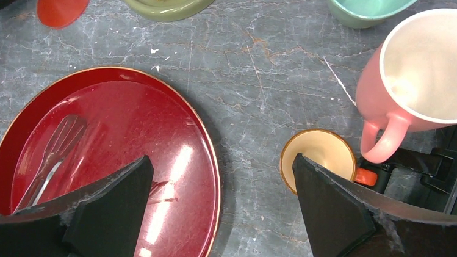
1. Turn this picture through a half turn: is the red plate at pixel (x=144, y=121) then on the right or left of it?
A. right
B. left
A. right
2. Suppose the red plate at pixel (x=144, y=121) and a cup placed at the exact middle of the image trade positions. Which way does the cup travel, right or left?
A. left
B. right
A. left
